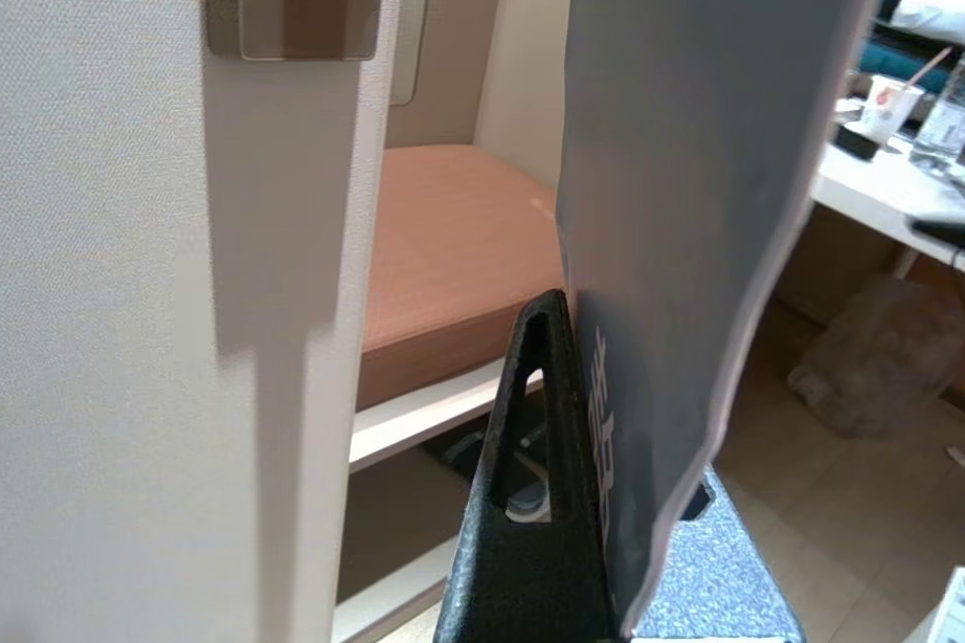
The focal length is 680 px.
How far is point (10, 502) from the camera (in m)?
0.329
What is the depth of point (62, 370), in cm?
31.3
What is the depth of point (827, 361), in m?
1.728
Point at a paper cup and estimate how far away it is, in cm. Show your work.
Pixel: (893, 100)
Opposite edges: (880, 143), (899, 80)
Size in the image = sqrt((899 - 880)^2 + (143 - 80)^2) = 66 px
Real size ≈ 9.4 cm
Distance = focal length * real size / size in the image = 680 * 9.4 / 66 = 96.8 cm
